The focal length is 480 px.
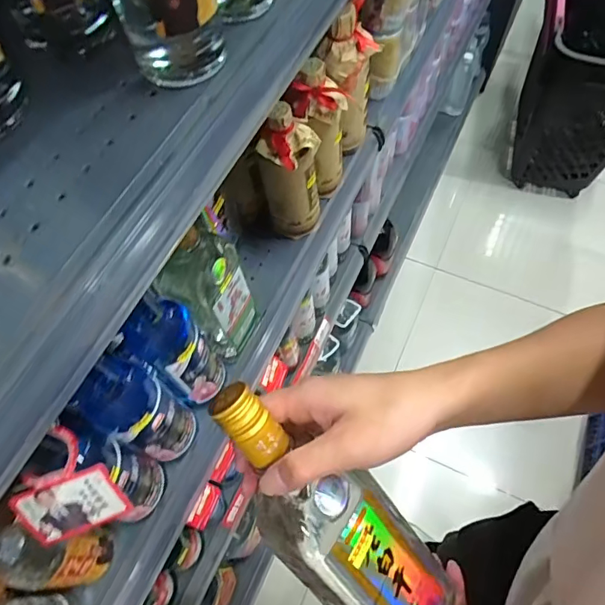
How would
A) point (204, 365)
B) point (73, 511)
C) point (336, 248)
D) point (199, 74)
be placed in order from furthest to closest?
point (336, 248) > point (204, 365) > point (73, 511) > point (199, 74)

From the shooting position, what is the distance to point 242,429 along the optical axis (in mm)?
291

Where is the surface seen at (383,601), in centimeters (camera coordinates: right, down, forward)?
(5.5, 20.3, 32.3)

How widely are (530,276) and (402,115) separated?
0.74 metres

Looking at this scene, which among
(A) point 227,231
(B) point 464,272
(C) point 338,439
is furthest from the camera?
(B) point 464,272

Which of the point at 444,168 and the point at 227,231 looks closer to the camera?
the point at 227,231

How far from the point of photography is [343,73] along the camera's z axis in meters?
0.60

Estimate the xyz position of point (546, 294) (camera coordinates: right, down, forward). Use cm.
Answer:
(76.4, -2.3, 148.8)

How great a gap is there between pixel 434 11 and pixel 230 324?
27.60 inches

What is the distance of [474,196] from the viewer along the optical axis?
1724 millimetres

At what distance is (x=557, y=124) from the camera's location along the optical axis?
1340 millimetres

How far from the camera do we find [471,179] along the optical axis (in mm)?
1723

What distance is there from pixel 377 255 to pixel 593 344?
3.046ft

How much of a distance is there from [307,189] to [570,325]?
0.34 metres

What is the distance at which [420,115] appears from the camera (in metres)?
1.17

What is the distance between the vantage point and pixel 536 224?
177.7cm

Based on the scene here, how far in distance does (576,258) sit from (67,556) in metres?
1.55

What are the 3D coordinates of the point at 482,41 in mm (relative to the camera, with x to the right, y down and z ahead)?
(571, -826, 1510)

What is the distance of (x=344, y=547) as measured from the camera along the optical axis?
0.31 m

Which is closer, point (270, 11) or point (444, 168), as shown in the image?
point (270, 11)

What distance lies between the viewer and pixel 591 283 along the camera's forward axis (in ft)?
4.89
